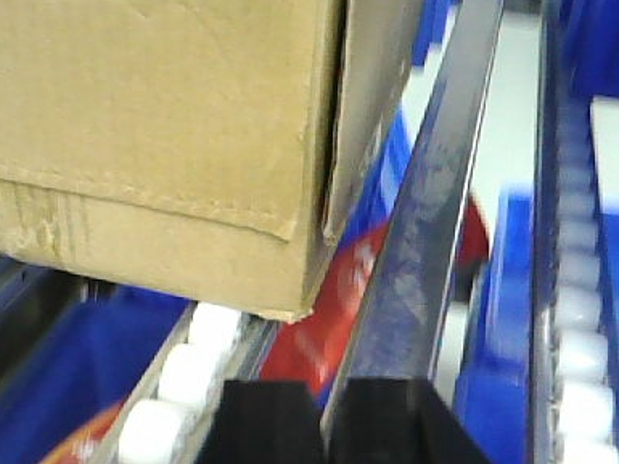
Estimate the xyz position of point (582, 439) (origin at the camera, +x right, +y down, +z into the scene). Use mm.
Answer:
(113, 86, 330)

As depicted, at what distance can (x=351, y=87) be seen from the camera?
0.315 meters

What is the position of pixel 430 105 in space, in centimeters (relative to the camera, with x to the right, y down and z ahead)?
(8.2, -8.7, 53.7)

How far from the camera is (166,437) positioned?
31.5 centimetres

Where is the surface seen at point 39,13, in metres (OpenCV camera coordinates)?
(-0.103, -0.084, 0.306)

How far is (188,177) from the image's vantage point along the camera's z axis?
32.8 centimetres

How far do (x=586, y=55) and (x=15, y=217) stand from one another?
1.462 feet

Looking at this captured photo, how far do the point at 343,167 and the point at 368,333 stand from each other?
0.072m

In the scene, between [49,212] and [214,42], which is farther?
[49,212]

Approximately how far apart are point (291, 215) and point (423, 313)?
76 millimetres

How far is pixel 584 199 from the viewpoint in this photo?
19.44 inches

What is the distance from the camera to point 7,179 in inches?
13.94

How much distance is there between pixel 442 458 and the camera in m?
0.090

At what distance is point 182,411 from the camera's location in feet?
1.065

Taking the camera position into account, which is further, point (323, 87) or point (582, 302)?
point (582, 302)

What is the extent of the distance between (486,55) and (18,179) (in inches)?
15.14

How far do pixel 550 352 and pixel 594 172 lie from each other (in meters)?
0.177

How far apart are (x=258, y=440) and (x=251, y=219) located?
0.242m

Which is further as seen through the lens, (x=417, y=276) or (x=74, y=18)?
(x=417, y=276)

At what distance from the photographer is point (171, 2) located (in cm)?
29.0

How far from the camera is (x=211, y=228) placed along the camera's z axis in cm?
34.4
